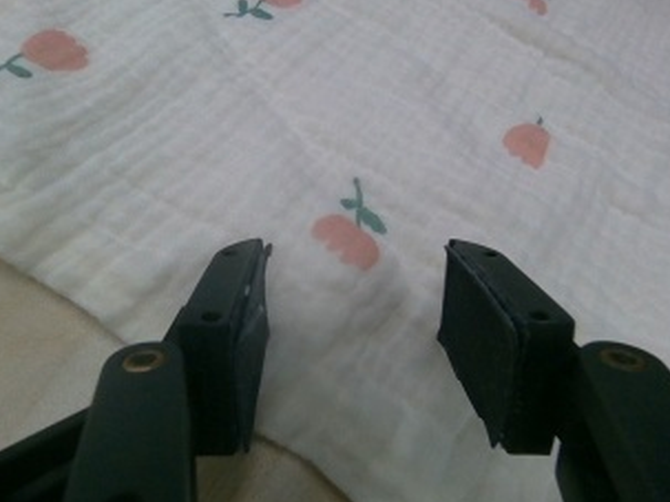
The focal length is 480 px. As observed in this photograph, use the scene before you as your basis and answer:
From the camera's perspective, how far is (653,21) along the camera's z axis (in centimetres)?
21.3

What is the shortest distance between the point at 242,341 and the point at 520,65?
0.154 meters

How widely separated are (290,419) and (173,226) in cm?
5.3

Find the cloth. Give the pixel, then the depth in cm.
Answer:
(416, 138), 14.8 cm

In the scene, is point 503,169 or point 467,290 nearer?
point 467,290

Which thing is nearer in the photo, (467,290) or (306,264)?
(467,290)

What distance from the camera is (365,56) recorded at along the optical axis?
0.525 feet

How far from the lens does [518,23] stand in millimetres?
189

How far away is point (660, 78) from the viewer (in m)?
0.192

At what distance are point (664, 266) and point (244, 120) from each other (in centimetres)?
13.1

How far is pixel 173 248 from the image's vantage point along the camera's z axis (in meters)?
0.113

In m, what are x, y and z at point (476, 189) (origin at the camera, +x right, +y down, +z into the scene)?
(0.042, -0.018, 0.144)

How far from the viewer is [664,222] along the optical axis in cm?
15.5

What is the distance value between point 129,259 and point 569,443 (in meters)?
0.094

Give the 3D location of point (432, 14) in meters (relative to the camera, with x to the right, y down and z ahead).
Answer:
(0.036, -0.088, 0.179)

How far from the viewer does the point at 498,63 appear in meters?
0.174

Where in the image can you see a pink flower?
[348, 235]

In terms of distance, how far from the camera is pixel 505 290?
0.079m

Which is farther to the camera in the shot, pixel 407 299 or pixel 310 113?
pixel 310 113
